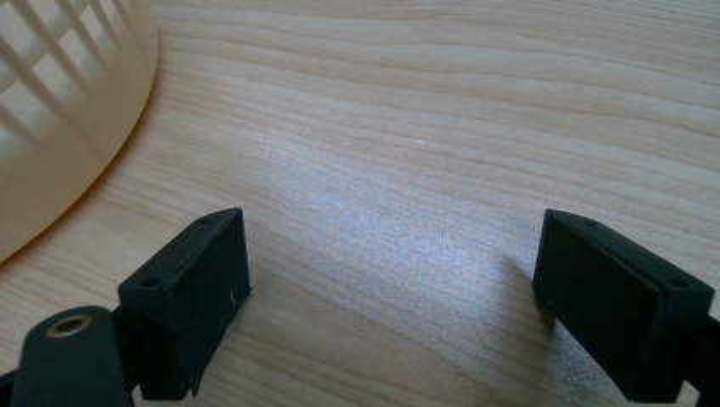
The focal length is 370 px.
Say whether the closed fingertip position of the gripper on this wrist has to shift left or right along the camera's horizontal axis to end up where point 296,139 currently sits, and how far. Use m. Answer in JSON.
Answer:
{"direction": "left", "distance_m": 0.031}

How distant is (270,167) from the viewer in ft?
0.400

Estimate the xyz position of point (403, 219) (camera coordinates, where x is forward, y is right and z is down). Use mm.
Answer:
(113, 13, 5)

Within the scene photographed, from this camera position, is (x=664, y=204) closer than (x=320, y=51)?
Yes

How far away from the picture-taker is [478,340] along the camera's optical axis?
0.315 ft

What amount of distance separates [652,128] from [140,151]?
0.587 feet

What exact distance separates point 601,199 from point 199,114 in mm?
139

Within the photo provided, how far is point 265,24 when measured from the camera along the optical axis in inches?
6.16

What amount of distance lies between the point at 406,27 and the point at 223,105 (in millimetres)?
82

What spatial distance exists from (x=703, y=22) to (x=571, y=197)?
0.379 ft

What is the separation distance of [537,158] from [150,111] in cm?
13.8

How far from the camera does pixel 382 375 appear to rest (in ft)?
0.302

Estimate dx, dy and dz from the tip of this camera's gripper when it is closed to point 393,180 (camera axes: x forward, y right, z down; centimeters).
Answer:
(0.7, 0.2, -1.4)

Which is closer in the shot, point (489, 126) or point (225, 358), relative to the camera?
point (225, 358)

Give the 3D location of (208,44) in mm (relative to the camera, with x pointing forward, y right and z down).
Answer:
(151, -62, -65)

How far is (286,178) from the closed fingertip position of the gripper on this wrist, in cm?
3.6

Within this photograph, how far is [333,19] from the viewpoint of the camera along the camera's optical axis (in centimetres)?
15.7

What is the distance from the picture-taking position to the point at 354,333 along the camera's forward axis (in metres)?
0.097

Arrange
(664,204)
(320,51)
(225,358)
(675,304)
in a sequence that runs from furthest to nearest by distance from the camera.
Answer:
(320,51) → (664,204) → (225,358) → (675,304)

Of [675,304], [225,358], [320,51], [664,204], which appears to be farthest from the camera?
[320,51]

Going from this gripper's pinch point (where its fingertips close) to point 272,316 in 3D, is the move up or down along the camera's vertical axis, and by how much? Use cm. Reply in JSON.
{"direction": "down", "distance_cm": 2.4}

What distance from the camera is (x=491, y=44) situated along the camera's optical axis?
0.150m

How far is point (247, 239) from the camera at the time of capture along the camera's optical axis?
110 millimetres

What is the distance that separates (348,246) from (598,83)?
115mm

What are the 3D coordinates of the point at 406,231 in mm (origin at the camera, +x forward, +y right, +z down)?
(111, 14, 9)

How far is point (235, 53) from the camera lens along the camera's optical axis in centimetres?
14.8

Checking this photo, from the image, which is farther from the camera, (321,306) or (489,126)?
(489,126)
